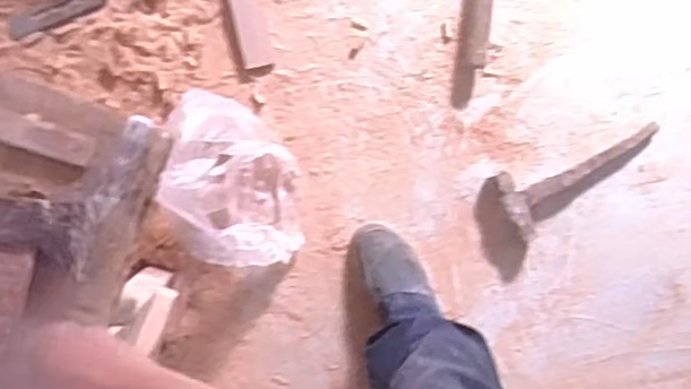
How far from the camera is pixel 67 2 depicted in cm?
127.2

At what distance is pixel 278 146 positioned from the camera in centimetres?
125.6

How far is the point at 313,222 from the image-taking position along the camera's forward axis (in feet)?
4.336

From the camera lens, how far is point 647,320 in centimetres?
139.5

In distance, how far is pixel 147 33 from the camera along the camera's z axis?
1278mm

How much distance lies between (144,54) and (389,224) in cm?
48.3

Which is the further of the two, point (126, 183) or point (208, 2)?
point (208, 2)

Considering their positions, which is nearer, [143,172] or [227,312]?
[143,172]

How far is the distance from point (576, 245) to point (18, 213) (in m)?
1.023

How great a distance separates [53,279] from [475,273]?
886 mm

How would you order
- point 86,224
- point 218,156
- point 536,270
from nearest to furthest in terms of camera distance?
point 86,224 < point 218,156 < point 536,270

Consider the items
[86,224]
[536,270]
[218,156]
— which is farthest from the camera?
[536,270]

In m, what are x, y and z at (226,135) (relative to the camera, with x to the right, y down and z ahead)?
(-0.181, -0.092, 1.231)

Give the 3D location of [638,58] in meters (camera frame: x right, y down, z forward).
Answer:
(0.529, -0.246, 1.389)

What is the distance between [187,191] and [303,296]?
267 mm

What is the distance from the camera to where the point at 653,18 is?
1400mm

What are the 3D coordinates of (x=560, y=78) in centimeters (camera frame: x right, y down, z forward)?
(38.0, -20.5, 136.7)

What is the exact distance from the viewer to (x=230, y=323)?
130.5 cm

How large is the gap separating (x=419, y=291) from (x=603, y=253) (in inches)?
14.28

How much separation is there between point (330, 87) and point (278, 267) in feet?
1.015

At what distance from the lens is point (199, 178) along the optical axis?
47.11 inches

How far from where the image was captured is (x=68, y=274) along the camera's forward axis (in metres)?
0.583
